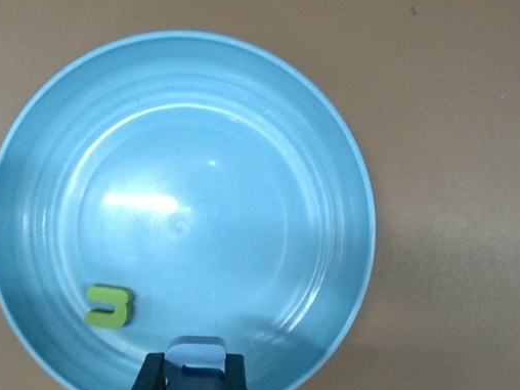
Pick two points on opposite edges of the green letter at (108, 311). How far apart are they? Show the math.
Real size ≈ 2.2 cm
Edge pixels: (107, 326), (110, 287)
Size in the image = √((110 - 107)² + (326 - 287)²) = 39 px
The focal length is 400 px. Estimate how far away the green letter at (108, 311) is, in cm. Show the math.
Depth = focal length × real size / size in the image = 400 × 2.2 / 39 = 22.6 cm
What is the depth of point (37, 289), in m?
0.220
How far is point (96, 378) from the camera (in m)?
0.217
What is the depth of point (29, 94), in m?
0.229
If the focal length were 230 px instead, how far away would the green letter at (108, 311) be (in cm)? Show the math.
Depth = focal length × real size / size in the image = 230 × 2.2 / 39 = 13.0 cm
